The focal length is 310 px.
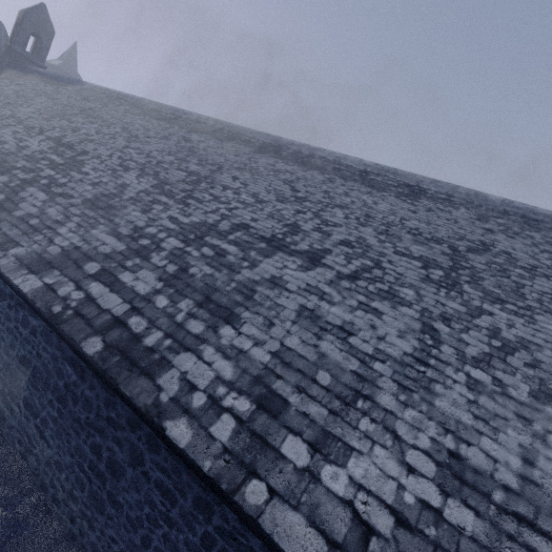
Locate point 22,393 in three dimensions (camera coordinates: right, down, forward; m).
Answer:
(-4.51, 2.09, 5.64)

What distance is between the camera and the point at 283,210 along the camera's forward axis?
25.6 ft

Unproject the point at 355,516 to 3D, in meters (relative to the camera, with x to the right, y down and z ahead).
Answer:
(0.84, 2.52, 3.20)

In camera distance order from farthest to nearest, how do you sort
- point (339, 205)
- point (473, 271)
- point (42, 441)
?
point (339, 205), point (473, 271), point (42, 441)

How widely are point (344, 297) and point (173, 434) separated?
3.34m

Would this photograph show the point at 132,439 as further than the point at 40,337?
No

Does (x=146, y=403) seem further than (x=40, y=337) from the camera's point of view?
No

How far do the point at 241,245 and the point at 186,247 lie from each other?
117 cm

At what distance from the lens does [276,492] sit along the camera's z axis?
132 inches

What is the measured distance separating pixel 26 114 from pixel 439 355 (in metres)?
17.3

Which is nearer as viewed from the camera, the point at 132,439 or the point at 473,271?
the point at 132,439

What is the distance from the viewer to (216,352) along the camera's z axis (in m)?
4.66

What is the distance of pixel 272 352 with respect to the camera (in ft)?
15.2

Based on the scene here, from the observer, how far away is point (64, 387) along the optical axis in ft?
16.8

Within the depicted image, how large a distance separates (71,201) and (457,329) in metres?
9.20

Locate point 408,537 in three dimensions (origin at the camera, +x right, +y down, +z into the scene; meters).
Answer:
(1.35, 2.64, 3.07)

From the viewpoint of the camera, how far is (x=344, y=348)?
15.3 feet

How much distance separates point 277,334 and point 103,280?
3.47 meters

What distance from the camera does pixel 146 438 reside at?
4.22 metres

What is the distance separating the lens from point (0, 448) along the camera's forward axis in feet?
18.1

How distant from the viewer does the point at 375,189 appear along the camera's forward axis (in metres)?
8.77

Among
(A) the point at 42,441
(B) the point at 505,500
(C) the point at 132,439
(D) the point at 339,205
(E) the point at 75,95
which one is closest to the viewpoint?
(B) the point at 505,500

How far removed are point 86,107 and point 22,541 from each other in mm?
15926
